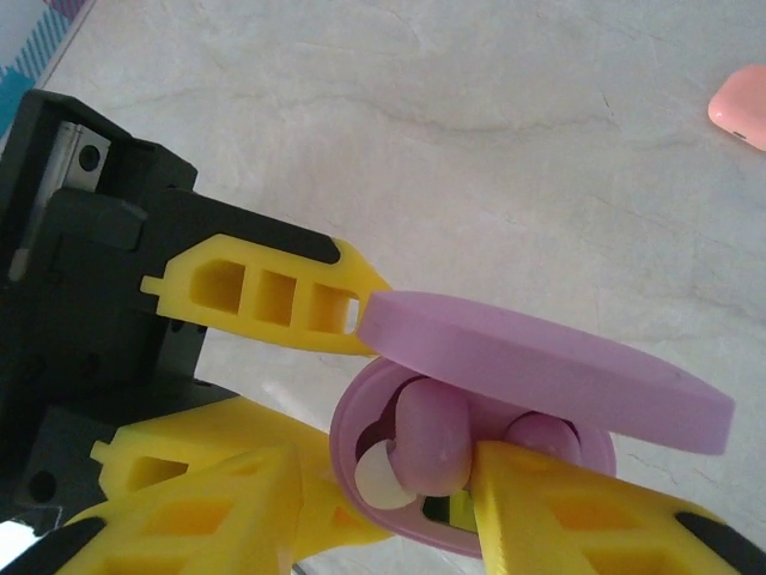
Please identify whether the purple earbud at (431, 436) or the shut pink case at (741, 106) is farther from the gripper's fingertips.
shut pink case
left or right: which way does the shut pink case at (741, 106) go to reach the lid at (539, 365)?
left
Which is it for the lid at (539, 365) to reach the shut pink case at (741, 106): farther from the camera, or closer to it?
farther
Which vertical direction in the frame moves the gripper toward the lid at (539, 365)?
up
